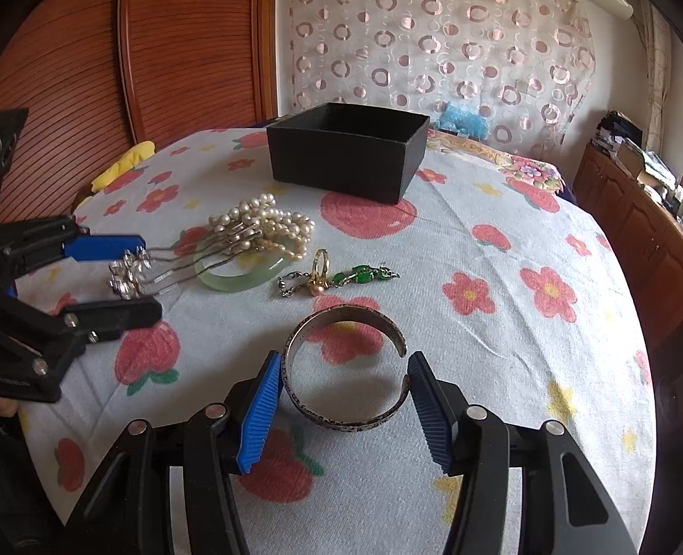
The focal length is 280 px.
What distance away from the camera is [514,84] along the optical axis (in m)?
1.28

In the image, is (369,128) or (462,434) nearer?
(462,434)

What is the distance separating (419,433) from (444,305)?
0.08 metres

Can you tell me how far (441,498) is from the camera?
8.3 centimetres

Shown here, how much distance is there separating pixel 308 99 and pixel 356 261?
2313 millimetres

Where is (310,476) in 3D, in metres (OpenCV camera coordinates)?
(-0.013, 0.081, 0.093)

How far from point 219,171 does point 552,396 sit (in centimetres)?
36.6

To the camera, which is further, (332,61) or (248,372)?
(332,61)

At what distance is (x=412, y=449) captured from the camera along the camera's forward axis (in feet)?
0.33

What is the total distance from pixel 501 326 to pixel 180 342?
0.610ft

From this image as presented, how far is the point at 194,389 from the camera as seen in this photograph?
0.383 feet

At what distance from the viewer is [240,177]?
270 millimetres

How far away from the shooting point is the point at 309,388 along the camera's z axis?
12.1 centimetres

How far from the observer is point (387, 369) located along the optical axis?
12.8 cm

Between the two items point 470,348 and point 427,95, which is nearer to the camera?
point 470,348

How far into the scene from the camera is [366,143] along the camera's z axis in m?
0.20

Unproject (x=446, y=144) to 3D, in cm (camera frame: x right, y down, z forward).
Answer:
(48.4, -62.5, 113.2)

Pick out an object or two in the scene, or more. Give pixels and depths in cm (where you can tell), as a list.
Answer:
- open metal cuff bracelet (348, 418)
- green-stone chain (363, 273)
- flower-printed cloth (506, 346): 13.5 cm
- black open box (339, 165): 22.1 cm
- gold ring (320, 267)
